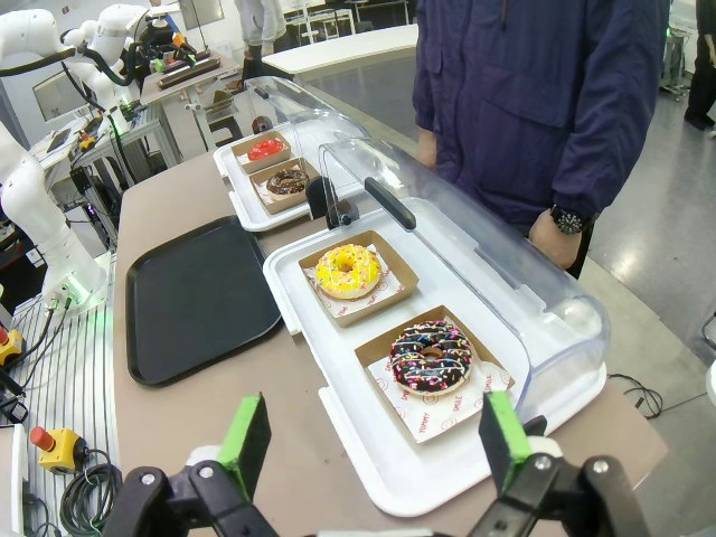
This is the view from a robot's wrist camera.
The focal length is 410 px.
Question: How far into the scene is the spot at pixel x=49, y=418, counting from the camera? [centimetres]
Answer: approximately 75.5 centimetres

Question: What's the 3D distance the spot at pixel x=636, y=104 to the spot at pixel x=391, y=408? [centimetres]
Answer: approximately 47.9 centimetres

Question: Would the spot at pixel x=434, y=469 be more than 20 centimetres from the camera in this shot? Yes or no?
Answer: yes

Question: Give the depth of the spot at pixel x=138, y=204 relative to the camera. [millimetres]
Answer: approximately 1074 millimetres

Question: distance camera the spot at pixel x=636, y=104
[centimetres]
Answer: approximately 38.7 centimetres

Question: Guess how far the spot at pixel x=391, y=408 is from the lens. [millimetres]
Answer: approximately 433 millimetres

